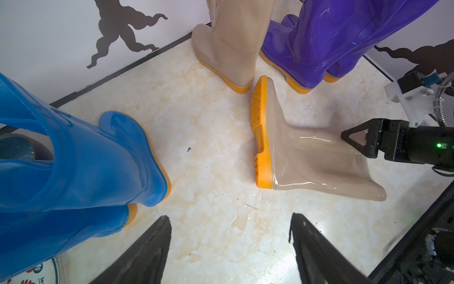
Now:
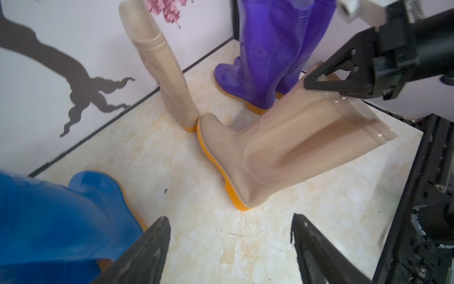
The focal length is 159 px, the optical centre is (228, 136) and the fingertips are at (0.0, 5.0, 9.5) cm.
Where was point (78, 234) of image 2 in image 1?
[120, 182]
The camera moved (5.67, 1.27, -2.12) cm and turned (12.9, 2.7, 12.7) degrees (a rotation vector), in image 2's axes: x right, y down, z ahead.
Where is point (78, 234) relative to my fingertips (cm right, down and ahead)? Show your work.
Same point in image 1: (120, 182)
Lens distortion: small
With the camera's turn undone = (120, 182) rotated by (-12.9, -2.7, -12.7) degrees = (114, 255)
Parallax in x = 114 - 78 = 36 px
Pixels from centre = 114 - 228 = -114 px
Depth = (focal length · move right - pixels from centre · move ahead) / parallax = (159 · 5.67 - (-114) · (-2.12)) / 36 = (901.53 - 241.68) / 36 = 659.85 / 36 = 18.3 cm
Right of the camera ≈ -17.3 cm
Down from the camera ≈ 10.7 cm
From the fingertips = (right, down, depth) - fingertips = (-17.3, 10.7, 18.3) - (0.0, 5.0, 9.5) = (-17.3, 5.7, 8.8) cm
Would the fingertips close on that exact spot? no
